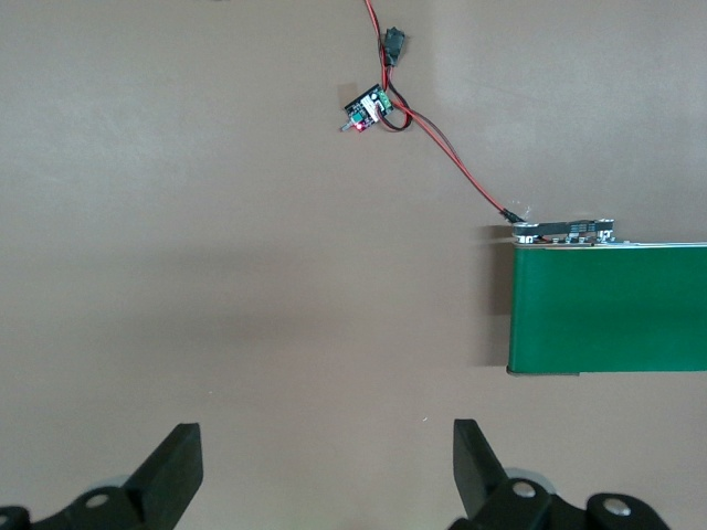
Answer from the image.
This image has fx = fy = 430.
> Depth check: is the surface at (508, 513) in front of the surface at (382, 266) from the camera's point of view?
yep
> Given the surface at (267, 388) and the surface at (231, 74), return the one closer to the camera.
the surface at (231, 74)
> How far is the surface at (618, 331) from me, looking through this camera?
roughly 19.1 inches
